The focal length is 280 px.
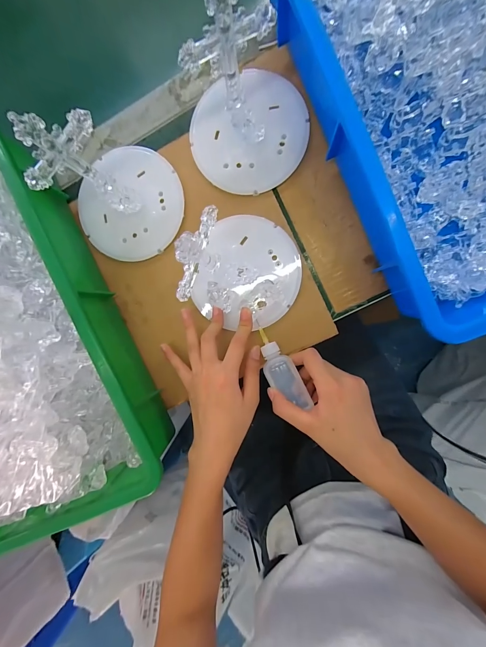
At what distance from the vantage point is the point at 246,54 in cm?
31.8

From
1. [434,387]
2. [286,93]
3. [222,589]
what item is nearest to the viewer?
[286,93]

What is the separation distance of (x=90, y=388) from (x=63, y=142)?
9.43 inches

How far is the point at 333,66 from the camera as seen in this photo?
0.740ft

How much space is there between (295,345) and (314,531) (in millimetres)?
248

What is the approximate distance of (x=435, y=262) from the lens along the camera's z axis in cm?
28.1

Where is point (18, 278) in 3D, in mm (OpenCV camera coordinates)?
(-249, -50, 311)

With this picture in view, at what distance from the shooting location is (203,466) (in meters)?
0.283

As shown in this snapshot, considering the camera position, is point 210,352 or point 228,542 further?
point 228,542

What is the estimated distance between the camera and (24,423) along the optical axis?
237 millimetres

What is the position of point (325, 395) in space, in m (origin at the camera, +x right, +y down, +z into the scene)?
(0.079, 0.069, 0.268)

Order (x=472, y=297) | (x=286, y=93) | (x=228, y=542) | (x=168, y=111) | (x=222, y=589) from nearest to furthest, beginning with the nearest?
(x=472, y=297) → (x=286, y=93) → (x=168, y=111) → (x=222, y=589) → (x=228, y=542)

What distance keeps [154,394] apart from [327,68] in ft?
1.189

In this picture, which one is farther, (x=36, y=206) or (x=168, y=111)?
(x=168, y=111)

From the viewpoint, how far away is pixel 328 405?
266mm

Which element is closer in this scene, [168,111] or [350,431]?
[350,431]

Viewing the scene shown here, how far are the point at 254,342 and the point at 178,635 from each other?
31.0 cm

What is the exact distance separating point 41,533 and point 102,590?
0.487 metres

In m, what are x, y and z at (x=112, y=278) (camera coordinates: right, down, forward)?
(-0.165, -0.058, 0.355)

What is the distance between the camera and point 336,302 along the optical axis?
0.323 m

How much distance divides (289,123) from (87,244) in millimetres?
278

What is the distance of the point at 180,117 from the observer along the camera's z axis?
0.333 metres

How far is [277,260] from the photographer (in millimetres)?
321
